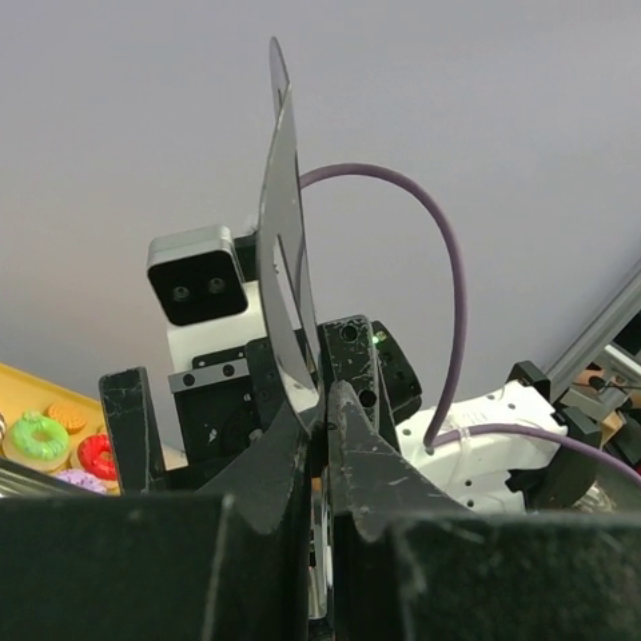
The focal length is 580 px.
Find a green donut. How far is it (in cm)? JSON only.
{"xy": [39, 434], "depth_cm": 64.0}
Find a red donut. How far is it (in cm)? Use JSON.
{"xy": [94, 446], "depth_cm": 66.3}
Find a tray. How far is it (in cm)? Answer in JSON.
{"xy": [3, 386], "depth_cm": 69.7}
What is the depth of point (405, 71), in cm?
64.5
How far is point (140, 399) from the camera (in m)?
0.264
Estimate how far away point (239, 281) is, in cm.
28.4
